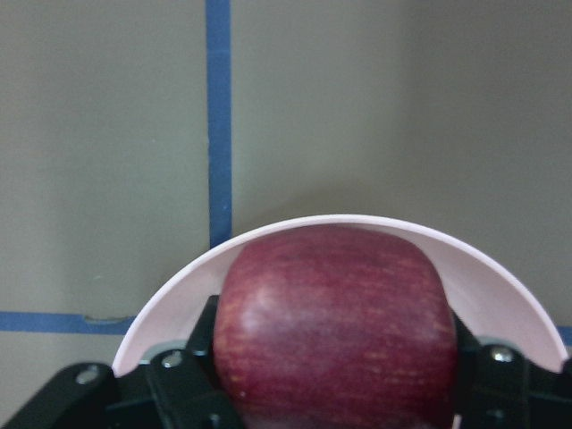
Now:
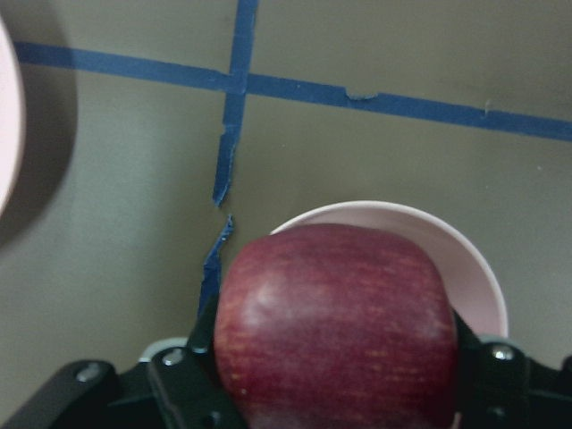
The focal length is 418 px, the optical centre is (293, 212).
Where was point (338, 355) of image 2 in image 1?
moved
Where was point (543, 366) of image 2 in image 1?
on the gripper
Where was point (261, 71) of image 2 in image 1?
out of view
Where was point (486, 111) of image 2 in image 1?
out of view
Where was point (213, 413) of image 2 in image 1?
on the gripper
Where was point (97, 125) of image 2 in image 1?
out of view
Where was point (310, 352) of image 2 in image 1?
moved
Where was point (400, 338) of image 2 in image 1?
moved
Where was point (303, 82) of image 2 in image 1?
out of view
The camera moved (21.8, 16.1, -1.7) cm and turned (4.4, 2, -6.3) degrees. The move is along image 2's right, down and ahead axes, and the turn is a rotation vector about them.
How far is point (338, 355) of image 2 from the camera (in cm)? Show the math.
In image 1: it moved, so can't triangulate
Estimated depth ≈ 11.1 cm
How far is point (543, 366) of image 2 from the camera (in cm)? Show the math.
In image 1: it moves with the camera, so can't triangulate
Estimated depth ≈ 10.2 cm
